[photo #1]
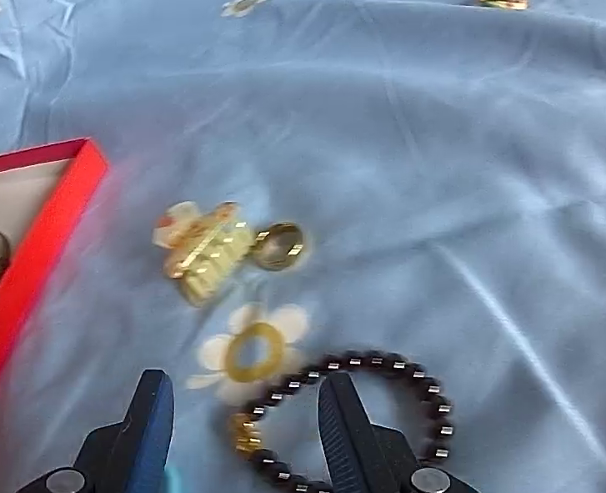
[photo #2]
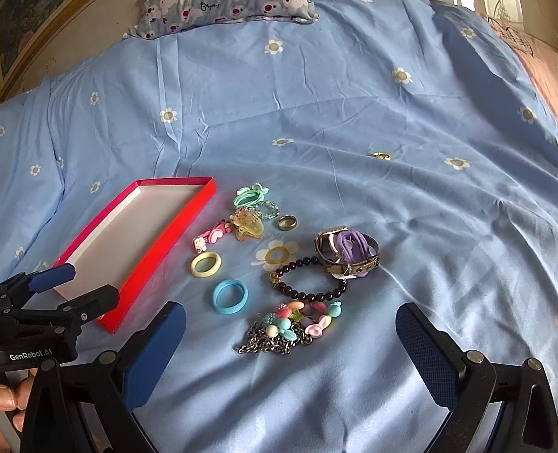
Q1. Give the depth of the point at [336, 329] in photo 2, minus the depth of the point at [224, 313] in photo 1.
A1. -3.8 cm

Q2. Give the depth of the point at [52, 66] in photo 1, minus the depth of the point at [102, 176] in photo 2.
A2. -15.3 cm

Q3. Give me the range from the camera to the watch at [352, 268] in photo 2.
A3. 20.8 cm

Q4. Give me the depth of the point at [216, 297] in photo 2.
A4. 22.1 cm

